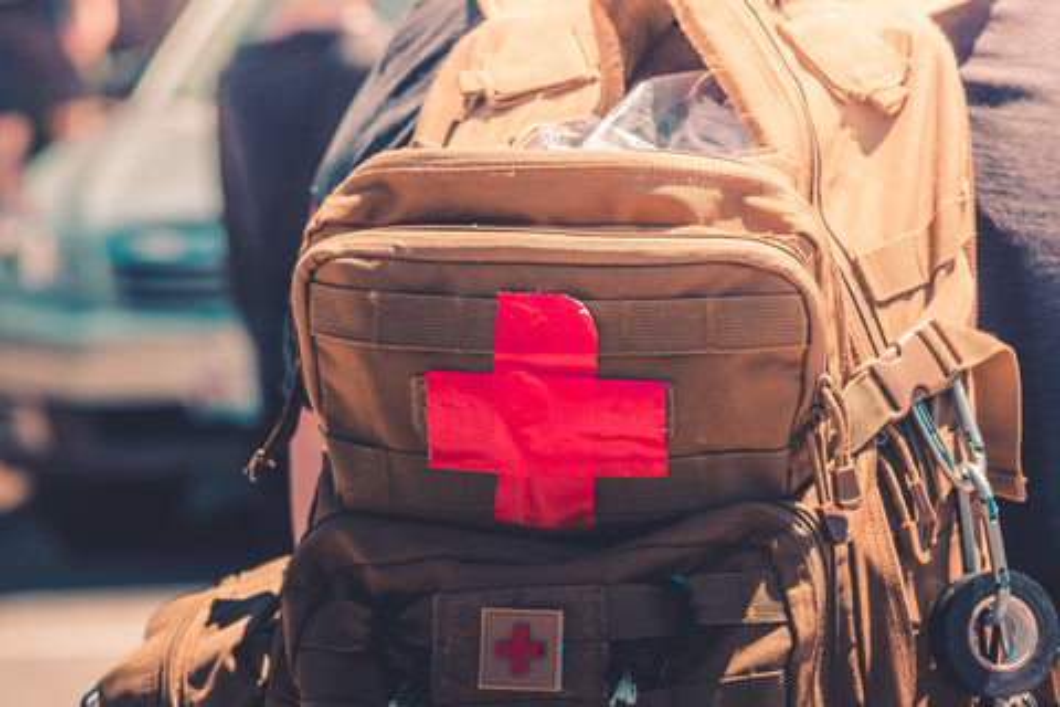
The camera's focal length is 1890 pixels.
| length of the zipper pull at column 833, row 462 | 7.6 centimeters |
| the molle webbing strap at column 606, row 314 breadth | 2.4 centimeters |
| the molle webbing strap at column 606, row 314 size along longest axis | 22.0 centimeters |
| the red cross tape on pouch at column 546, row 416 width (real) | 11.7 centimeters |
